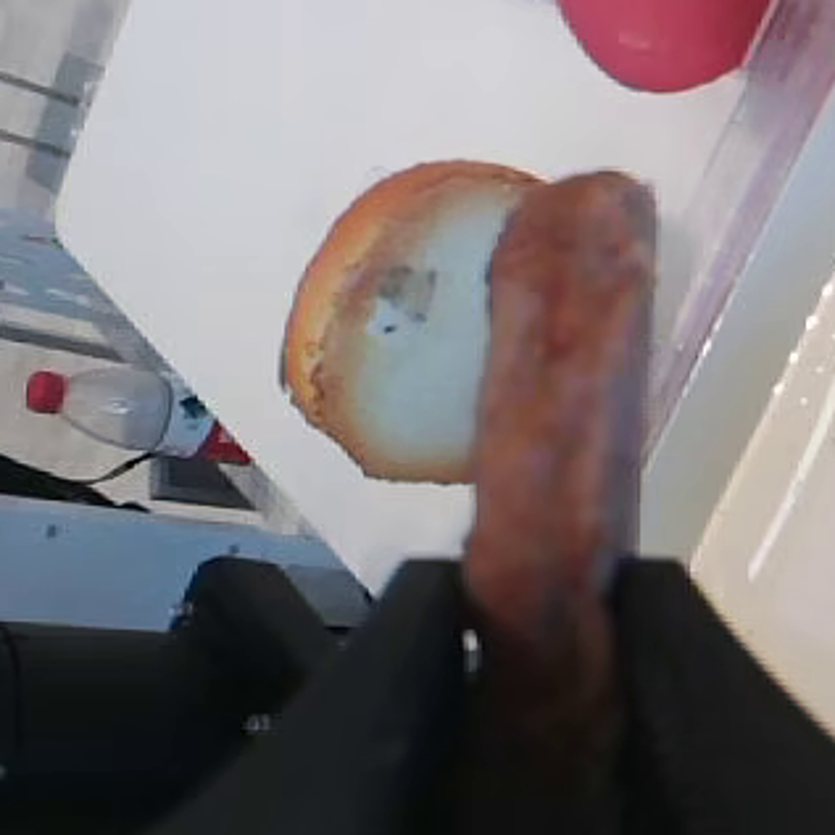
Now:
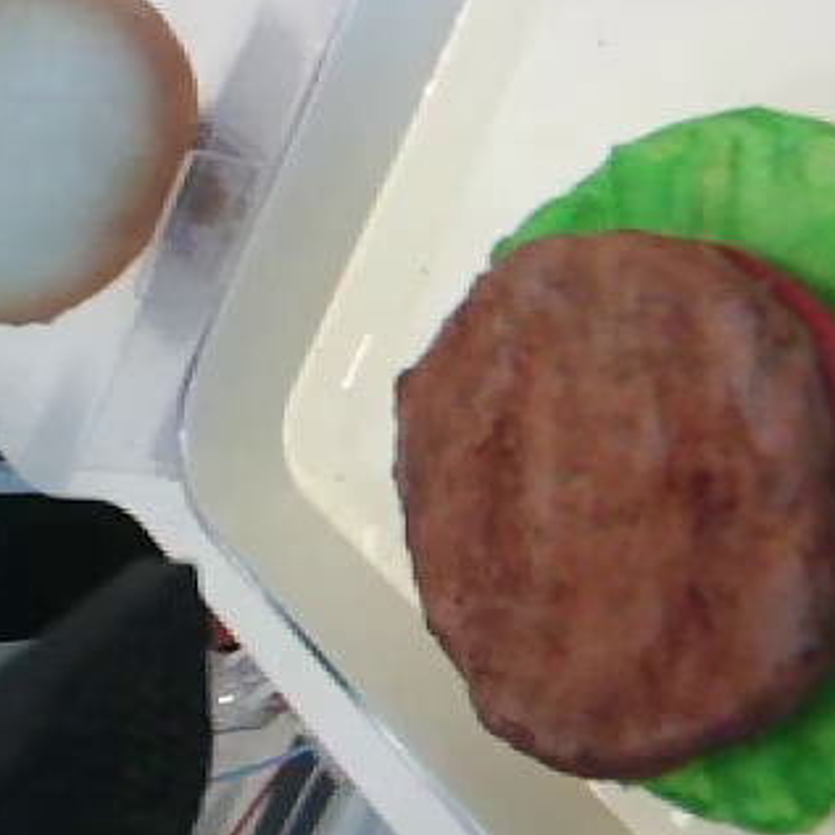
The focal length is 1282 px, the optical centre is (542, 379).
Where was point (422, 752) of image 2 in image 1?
out of view
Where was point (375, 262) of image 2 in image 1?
[779, 431]
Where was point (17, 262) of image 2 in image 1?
[455, 426]
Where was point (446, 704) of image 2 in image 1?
out of view
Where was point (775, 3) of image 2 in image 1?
out of view
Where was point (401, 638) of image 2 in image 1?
out of view
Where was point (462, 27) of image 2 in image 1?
out of view
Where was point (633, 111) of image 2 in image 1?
out of view
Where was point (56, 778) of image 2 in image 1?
on the gripper
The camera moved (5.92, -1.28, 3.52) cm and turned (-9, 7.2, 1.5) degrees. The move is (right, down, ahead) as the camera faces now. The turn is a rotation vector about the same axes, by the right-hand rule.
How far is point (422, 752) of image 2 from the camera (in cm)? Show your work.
Match in image 1: out of view, so can't triangulate
Depth ≈ 26.6 cm
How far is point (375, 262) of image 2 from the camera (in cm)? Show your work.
Match in image 1: (779, 431)
Lens distortion: small
Corrected for the turn = (779, 431) rotated by (9, -7.2, -1.5) degrees = (615, 225)
Disparity in x = 615 - 375 = 240 px
Pixels from centre = 615 - 542 = 73 px
Depth = (focal length * move right - pixels from centre * move ahead) / disparity = (1282 * 5.92 - 73 * 3.52) / 240 = (7589.44 - 256.96) / 240 = 7332.48 / 240 = 30.6 cm
